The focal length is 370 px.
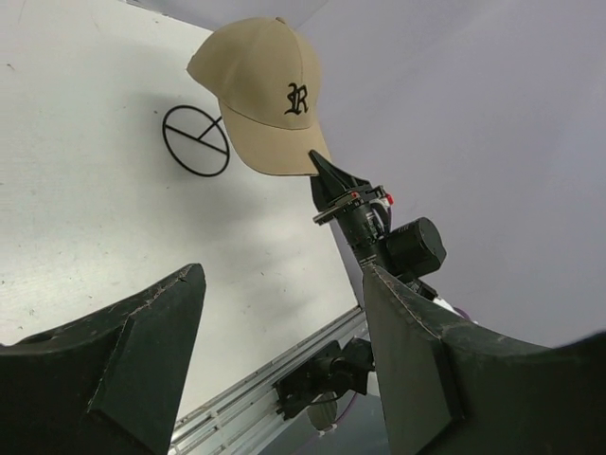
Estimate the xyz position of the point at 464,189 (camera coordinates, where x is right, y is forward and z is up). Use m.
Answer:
(0.353, 0.774, 0.088)

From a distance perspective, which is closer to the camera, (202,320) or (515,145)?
(202,320)

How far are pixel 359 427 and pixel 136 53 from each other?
85.8cm

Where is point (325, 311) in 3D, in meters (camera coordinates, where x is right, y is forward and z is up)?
(0.065, 0.823, -0.177)

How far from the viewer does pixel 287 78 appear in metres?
0.500

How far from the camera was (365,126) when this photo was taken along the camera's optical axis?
0.890m

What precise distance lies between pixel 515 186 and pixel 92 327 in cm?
79.7

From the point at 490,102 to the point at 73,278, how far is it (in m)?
0.777

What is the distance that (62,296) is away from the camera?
0.460 meters

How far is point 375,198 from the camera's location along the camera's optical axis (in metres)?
0.558

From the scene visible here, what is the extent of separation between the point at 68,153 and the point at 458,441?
0.588 m

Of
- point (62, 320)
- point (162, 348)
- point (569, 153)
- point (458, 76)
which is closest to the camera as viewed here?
point (162, 348)

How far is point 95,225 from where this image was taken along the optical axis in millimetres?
515

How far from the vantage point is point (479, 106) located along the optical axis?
73.3 cm

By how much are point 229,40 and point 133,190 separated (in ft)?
0.864

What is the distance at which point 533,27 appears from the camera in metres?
0.662

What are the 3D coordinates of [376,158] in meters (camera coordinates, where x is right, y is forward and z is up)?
(0.192, 0.885, 0.172)

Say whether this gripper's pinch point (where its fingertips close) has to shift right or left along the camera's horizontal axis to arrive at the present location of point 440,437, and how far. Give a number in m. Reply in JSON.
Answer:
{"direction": "right", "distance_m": 0.034}

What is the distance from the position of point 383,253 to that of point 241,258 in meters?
0.281

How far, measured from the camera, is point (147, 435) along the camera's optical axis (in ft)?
0.312

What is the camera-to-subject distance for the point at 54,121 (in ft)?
1.691

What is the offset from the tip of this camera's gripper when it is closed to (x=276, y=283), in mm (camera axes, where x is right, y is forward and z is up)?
(-34, 589, -88)

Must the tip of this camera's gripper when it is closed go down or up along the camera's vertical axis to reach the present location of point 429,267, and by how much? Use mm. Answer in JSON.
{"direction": "down", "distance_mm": 32}

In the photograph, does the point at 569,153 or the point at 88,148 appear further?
the point at 569,153

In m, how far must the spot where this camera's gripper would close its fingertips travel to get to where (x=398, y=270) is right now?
0.398

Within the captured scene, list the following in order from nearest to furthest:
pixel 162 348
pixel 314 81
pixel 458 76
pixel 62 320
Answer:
pixel 162 348
pixel 62 320
pixel 314 81
pixel 458 76

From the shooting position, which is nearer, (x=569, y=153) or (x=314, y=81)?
(x=314, y=81)
